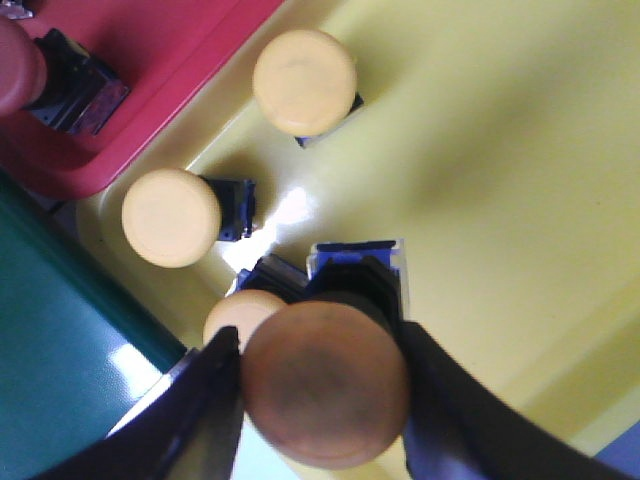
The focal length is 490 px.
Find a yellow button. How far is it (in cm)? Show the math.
Position in the image: (305, 77)
Edges: (305, 30), (305, 135)
Size in the image = 135 - 30 = 105 px
Physical size: about 3.7 cm
Depth = focal length * physical size / size in the image = 490 * 3.7 / 105 = 17.3 cm
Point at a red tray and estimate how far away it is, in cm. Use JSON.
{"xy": [165, 47], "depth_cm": 25.6}
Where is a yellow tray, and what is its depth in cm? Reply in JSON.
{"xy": [490, 150], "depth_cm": 25.0}
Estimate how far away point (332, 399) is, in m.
0.095
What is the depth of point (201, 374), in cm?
8.9
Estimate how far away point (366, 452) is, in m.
0.095
